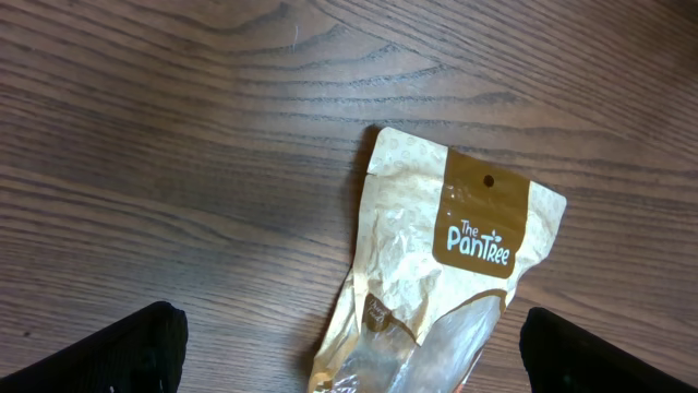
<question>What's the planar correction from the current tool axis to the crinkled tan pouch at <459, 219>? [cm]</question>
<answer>Move 6.3 centimeters right and 2.9 centimeters down.</answer>
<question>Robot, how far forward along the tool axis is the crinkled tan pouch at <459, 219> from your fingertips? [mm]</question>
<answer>106 millimeters along the approach axis.</answer>
